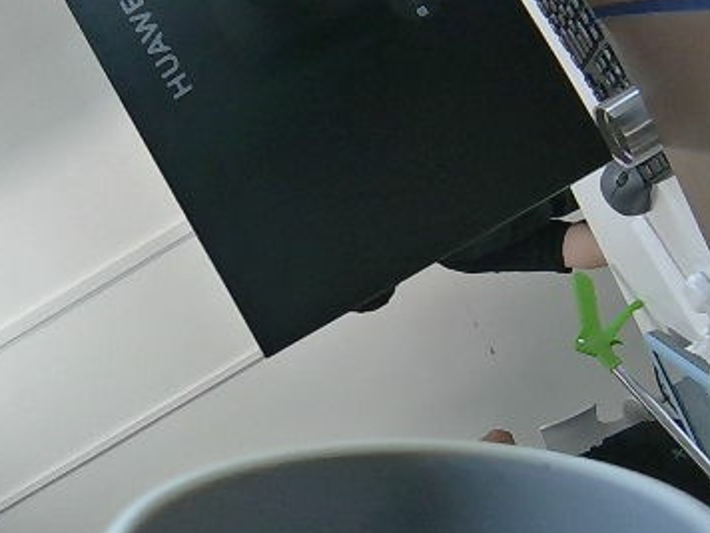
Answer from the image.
Operator: Find the depth of the spot at (x=88, y=468). Measure in inches. No need to be exact.
Robot: 107 inches.
Operator: Find the depth of the spot at (x=8, y=266). Measure in inches. No need to be exact.
Robot: 103 inches.
Operator: Find the depth of the spot at (x=407, y=94). Measure in inches. No need to be exact.
Robot: 29 inches.
Operator: Find the depth of the spot at (x=423, y=222). Measure in inches. No need to be exact.
Robot: 29 inches.
Operator: Find the depth of the spot at (x=611, y=520). Measure in inches. No need to be exact.
Robot: 6 inches.
Operator: Find the depth of the spot at (x=166, y=12). Measure in inches. No need to be exact.
Robot: 30 inches.
Operator: How far apart, point to point, are the spot at (x=407, y=94) and the spot at (x=166, y=12)? Measure in inches. No need to be exact.
Robot: 8 inches.
Operator: Tell me the distance between the camera and the spot at (x=413, y=146). Measure in inches. No need to be exact.
Robot: 29 inches.
